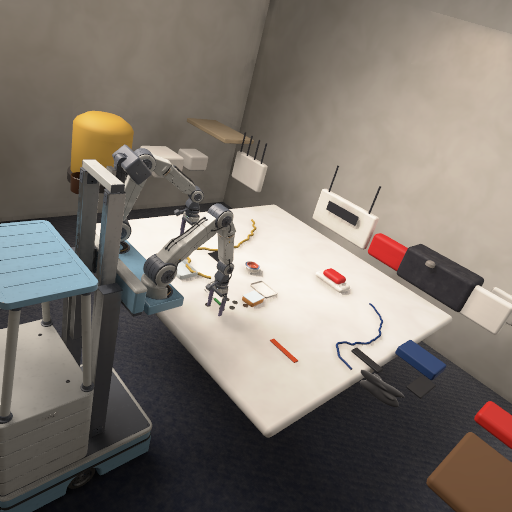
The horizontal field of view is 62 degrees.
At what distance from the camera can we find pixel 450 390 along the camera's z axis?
331.9 centimetres

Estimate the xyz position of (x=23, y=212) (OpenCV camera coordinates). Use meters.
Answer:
(-2.109, -0.395, 3.877)

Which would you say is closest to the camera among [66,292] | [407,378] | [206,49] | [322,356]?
[66,292]

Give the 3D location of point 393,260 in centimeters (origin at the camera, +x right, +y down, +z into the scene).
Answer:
(99.3, 3.2, 308.6)

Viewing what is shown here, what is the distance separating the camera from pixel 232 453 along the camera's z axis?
2350mm

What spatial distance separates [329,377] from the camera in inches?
75.71

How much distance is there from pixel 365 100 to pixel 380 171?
656mm

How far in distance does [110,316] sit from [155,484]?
97.7 cm

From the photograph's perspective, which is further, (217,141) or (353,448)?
(217,141)

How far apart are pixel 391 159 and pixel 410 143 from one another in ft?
0.696

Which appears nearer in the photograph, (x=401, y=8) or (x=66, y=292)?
(x=66, y=292)

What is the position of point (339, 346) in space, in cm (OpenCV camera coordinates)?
(41.9, 45.4, 214.4)

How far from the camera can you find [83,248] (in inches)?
68.63

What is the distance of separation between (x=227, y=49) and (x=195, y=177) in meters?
1.413

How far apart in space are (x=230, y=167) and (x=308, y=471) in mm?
3770

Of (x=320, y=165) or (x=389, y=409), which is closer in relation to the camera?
(x=389, y=409)

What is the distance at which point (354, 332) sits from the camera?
2.286m

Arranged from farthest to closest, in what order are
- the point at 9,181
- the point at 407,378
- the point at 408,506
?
the point at 9,181
the point at 407,378
the point at 408,506

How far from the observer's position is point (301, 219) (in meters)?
4.621

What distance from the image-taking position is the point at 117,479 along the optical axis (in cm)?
206.6

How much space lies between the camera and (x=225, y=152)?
5123 millimetres

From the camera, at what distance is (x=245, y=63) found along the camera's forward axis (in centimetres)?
466.2

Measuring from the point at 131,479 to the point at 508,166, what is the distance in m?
3.188
